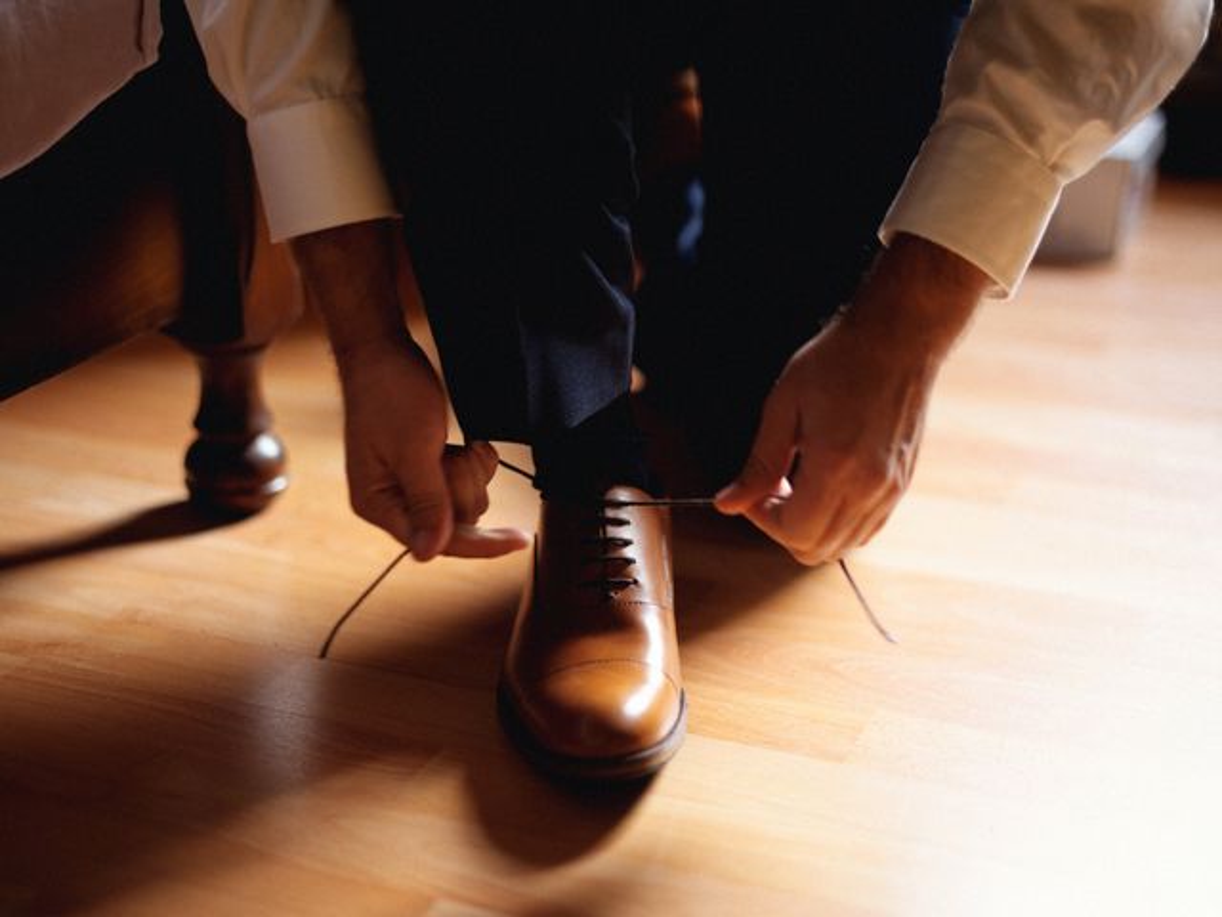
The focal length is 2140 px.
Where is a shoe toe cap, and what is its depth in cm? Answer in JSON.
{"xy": [604, 709], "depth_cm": 130.4}
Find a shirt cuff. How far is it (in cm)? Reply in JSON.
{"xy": [976, 201], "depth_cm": 121.6}
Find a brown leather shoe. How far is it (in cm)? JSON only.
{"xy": [598, 644], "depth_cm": 135.6}
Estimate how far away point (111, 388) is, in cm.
192.3
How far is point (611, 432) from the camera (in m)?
1.44
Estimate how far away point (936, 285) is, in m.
1.24
